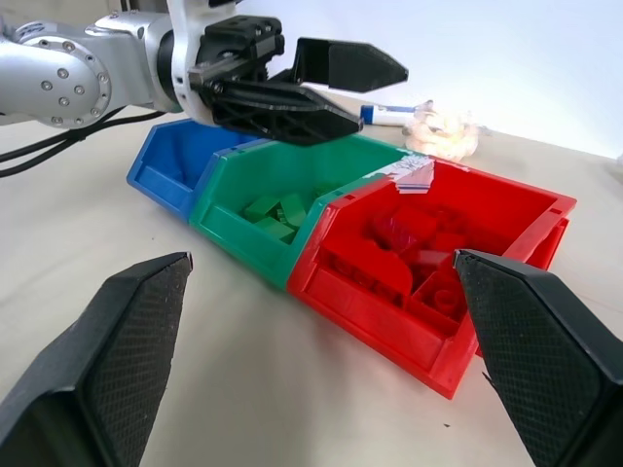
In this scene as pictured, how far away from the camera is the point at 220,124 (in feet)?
0.696

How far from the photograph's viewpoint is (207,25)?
0.216m

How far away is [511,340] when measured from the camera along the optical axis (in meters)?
0.077

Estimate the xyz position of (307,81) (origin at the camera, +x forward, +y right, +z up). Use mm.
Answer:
(254, 1, 99)

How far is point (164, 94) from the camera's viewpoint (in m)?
0.247

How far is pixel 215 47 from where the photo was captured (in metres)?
0.213

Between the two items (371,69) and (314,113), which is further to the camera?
(371,69)

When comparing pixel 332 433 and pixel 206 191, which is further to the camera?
pixel 206 191

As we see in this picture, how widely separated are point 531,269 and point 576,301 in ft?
0.037

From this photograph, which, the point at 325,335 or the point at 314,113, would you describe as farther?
the point at 325,335

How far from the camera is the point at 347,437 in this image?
203 millimetres

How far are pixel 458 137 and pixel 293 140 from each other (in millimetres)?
386

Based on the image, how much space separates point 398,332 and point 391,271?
34mm

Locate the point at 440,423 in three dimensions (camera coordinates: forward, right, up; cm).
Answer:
(21.0, 7.5, -10.6)

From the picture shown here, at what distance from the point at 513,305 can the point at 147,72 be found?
0.245 meters

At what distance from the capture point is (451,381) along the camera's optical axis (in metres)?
0.194

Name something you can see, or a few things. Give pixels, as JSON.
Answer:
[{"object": "green bin", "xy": [291, 170]}]

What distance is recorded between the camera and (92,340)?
0.199ft
